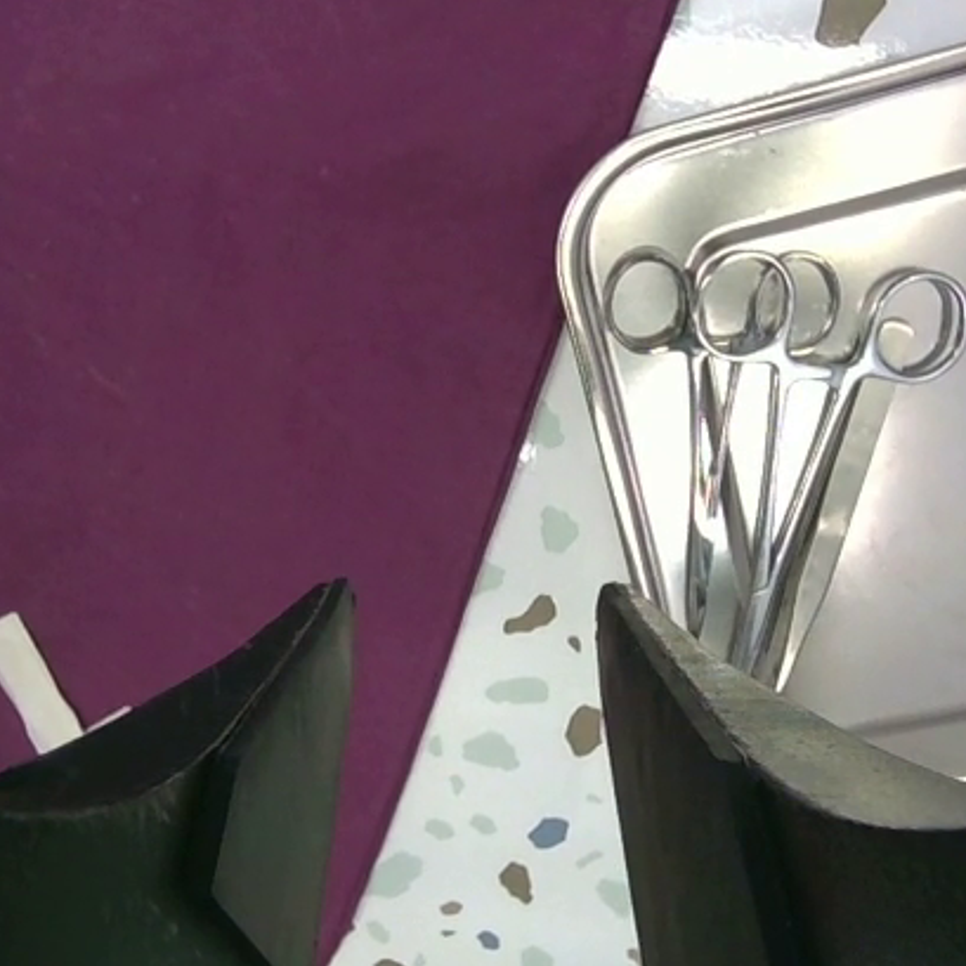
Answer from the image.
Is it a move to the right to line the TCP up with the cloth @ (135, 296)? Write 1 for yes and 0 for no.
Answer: 0
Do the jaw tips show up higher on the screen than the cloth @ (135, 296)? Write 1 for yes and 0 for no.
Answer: 0.
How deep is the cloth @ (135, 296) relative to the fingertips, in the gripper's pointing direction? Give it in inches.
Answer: The remaining forward travel before the fingers are even with the cloth @ (135, 296) is 5.4 inches.
